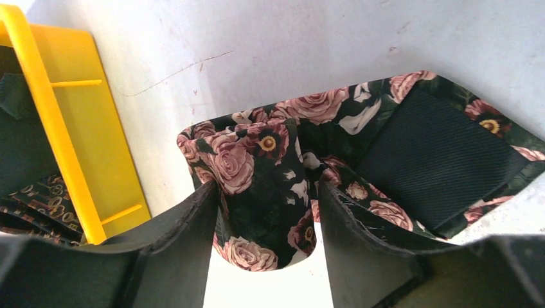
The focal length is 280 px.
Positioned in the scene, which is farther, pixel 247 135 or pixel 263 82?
pixel 263 82

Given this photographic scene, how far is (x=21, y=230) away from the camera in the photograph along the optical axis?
25.3 centimetres

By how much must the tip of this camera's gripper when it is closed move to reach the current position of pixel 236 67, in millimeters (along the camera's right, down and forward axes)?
(-21, -72, 23)

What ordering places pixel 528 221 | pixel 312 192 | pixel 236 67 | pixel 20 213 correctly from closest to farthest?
1. pixel 528 221
2. pixel 312 192
3. pixel 236 67
4. pixel 20 213

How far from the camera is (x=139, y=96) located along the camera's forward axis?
242 millimetres

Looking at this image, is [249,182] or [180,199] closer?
[249,182]

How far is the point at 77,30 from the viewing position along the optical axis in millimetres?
247

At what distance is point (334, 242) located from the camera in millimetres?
109

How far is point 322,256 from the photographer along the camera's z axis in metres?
0.176

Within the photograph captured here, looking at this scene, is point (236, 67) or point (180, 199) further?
point (180, 199)

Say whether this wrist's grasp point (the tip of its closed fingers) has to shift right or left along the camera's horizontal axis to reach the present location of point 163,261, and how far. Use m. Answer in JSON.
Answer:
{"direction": "left", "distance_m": 0.025}

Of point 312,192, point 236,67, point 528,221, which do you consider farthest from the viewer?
point 236,67

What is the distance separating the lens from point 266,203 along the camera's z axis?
125mm

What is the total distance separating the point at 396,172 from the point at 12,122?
0.916 ft

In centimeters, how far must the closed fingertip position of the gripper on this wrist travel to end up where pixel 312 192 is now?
2.3

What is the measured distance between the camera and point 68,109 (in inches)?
9.00

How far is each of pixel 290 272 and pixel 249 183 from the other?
105mm

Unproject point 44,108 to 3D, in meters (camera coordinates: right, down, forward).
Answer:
(-0.179, -0.036, 0.212)

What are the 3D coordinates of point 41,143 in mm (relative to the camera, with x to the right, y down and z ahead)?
(-202, -10, 237)

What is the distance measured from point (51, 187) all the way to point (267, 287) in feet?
0.696

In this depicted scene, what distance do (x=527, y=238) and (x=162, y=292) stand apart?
0.073 metres

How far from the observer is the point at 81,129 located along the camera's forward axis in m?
0.236

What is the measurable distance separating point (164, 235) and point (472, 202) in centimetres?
12.0

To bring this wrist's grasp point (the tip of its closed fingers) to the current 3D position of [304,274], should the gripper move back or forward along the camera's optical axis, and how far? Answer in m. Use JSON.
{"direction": "forward", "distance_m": 0.041}

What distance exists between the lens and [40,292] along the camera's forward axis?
0.122 ft

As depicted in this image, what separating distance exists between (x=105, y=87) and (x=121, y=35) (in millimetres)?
56

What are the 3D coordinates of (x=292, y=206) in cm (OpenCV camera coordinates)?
(0.8, 2.4, 12.8)
